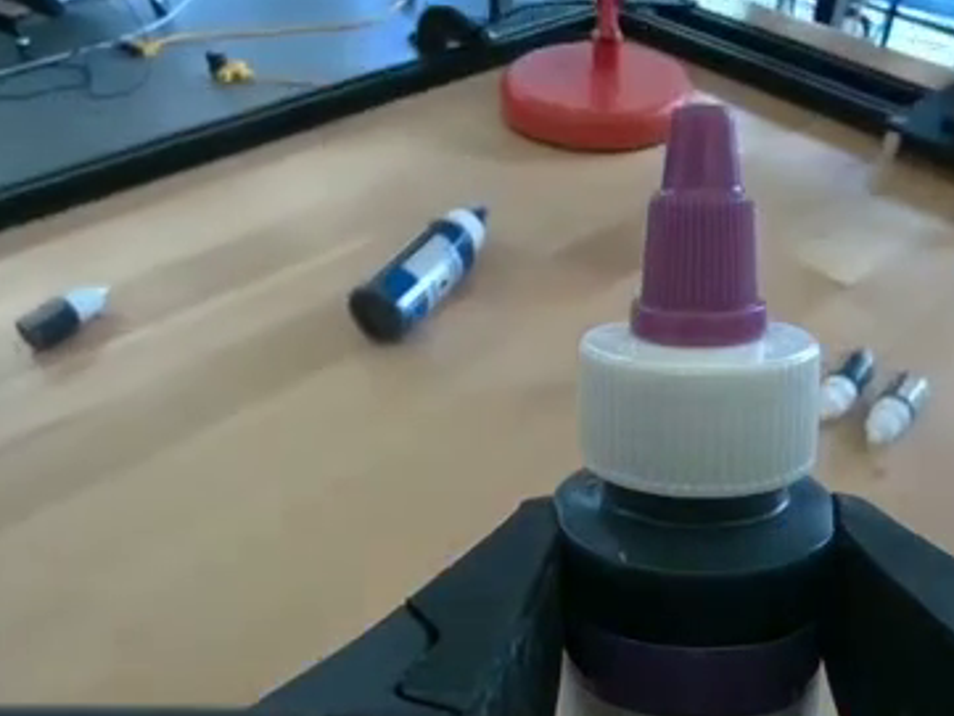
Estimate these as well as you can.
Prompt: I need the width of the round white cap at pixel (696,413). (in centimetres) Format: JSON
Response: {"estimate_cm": 1.5}

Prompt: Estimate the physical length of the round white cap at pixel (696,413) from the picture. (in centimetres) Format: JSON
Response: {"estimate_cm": 2.6}

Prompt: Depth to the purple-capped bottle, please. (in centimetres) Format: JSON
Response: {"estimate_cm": 9.2}

